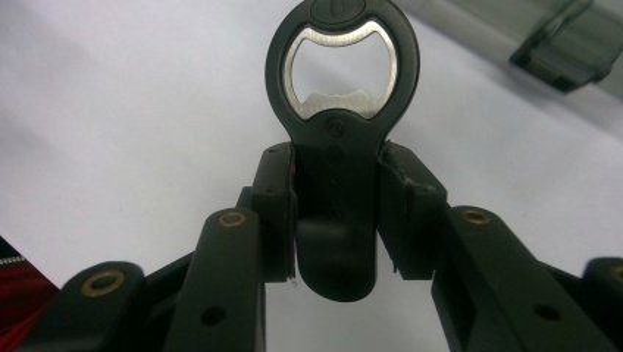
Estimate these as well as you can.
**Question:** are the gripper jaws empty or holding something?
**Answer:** Holding something

**Question:** Point (x=441, y=216) — depth?
**Answer:** Roughly 76 mm.

**Question:** How far does point (x=251, y=263) sit from point (x=445, y=21)?
**Answer:** Roughly 140 mm.

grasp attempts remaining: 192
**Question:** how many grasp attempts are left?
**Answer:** There are 192 grasp attempts left.

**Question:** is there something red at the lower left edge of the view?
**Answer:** Yes, there is

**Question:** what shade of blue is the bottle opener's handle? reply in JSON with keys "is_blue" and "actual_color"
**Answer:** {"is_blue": false, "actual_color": "black"}

